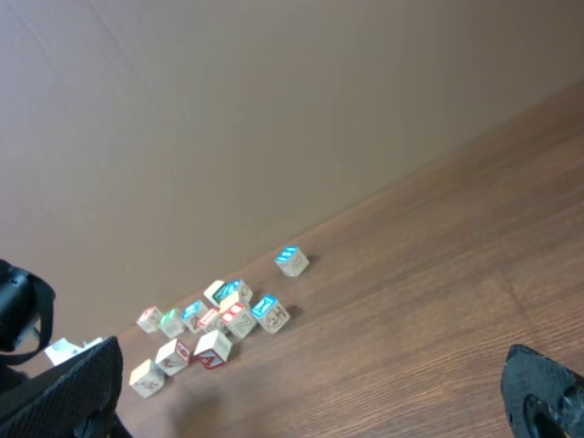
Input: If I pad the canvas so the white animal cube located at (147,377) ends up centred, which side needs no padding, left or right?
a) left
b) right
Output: b) right
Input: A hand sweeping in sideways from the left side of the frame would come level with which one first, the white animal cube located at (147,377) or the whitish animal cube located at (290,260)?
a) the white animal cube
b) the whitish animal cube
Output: a) the white animal cube
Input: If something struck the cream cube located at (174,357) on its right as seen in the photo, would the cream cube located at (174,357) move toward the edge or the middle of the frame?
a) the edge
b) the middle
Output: a) the edge
